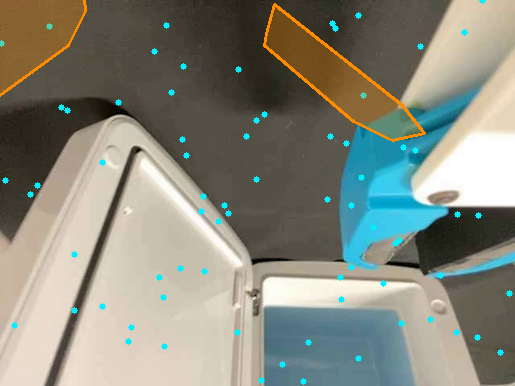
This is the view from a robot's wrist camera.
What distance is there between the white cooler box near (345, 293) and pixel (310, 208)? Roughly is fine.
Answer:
18 cm
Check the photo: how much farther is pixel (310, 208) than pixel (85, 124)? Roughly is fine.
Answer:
10 cm
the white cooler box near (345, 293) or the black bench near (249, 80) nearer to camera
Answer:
the black bench
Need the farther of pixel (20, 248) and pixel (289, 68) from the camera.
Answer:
pixel (289, 68)
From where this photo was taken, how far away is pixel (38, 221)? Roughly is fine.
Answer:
21 cm
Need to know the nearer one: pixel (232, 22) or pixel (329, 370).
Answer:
pixel (232, 22)
